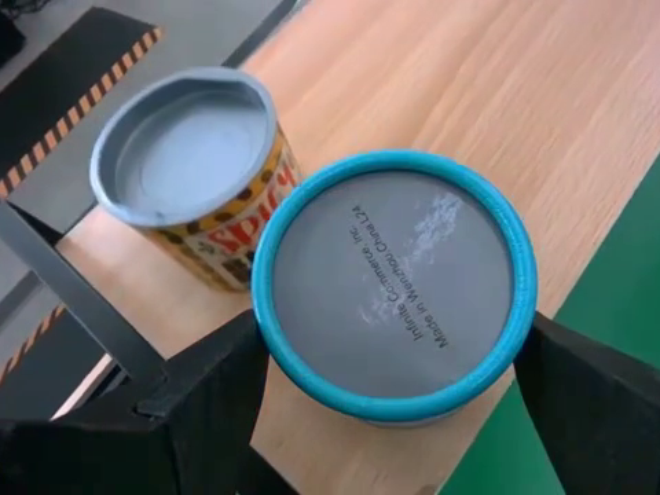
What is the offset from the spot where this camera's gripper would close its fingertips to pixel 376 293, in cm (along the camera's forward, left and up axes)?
(-1.1, 0.5, 1.0)

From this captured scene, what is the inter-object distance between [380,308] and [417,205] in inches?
1.02

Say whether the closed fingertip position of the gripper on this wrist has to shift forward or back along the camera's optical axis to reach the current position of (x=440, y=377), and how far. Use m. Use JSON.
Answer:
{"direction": "back", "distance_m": 0.020}

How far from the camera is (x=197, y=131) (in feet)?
0.506

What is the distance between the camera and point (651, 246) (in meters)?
0.291

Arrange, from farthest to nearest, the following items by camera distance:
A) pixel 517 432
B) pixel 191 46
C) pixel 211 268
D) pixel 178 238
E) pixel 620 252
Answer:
pixel 191 46 > pixel 620 252 > pixel 517 432 > pixel 211 268 > pixel 178 238

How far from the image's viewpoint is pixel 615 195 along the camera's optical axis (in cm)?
16.4

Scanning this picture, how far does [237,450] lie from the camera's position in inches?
3.28

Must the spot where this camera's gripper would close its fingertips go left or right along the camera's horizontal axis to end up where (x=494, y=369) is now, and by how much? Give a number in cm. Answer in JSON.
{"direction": "right", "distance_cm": 1.8}

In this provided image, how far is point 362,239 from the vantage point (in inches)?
4.06

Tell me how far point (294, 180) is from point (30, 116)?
6.916 feet

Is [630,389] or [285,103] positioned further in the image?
[285,103]

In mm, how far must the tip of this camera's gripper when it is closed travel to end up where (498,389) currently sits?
61

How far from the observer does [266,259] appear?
10.3 cm

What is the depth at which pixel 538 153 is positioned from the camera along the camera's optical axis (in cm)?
18.0

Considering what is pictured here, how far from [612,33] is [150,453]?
241mm

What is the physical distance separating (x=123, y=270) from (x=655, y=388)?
195 millimetres

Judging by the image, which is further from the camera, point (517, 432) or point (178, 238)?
point (517, 432)

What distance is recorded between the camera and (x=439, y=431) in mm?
144

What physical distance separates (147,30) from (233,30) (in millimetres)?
373

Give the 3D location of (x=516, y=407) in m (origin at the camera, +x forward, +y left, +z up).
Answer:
(0.272, -0.117, -0.100)

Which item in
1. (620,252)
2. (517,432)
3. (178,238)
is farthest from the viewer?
(620,252)

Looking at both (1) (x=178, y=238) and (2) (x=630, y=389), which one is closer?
(2) (x=630, y=389)

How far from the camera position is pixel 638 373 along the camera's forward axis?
0.227 ft

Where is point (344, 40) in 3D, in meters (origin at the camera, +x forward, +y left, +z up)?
(0.236, -0.008, 0.110)

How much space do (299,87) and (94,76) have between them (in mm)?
1970

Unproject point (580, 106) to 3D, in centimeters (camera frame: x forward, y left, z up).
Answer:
(18.5, -10.7, 6.0)
